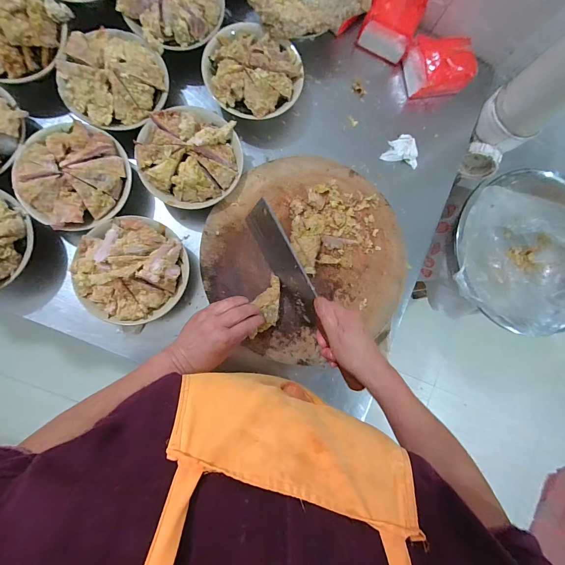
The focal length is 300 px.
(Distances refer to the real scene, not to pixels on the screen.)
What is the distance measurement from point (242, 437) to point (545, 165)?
1.05m

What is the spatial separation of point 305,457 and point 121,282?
338 millimetres

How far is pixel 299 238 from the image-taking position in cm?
49.2

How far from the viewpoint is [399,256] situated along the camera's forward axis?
1.708 feet

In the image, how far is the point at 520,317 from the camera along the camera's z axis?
64.1 cm

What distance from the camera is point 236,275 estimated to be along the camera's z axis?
48.1 cm

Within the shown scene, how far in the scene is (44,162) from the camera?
43.1cm

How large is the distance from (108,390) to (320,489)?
280 mm

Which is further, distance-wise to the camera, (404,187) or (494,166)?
(494,166)

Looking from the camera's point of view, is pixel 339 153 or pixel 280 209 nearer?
pixel 280 209

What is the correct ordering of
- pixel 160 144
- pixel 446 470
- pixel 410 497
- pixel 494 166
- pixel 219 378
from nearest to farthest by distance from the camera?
pixel 410 497 < pixel 219 378 < pixel 446 470 < pixel 160 144 < pixel 494 166

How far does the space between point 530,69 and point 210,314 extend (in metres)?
0.68

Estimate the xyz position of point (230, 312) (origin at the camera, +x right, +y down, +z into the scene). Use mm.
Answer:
(-72, 41, 413)

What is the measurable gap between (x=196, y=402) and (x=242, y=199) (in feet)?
1.12

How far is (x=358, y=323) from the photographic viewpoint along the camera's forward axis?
1.260 feet

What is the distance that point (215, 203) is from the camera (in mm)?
482

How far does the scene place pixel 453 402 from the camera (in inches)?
61.37

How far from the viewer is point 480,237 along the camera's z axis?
66.2 cm

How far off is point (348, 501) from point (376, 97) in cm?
64.3

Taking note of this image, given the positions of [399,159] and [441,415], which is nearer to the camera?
[399,159]

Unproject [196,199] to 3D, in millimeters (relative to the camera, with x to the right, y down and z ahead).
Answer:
(-134, -130, 471)

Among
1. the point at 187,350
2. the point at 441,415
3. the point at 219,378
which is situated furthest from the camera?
the point at 441,415

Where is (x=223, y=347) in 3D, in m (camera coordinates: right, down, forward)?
(-0.077, 0.084, 0.392)
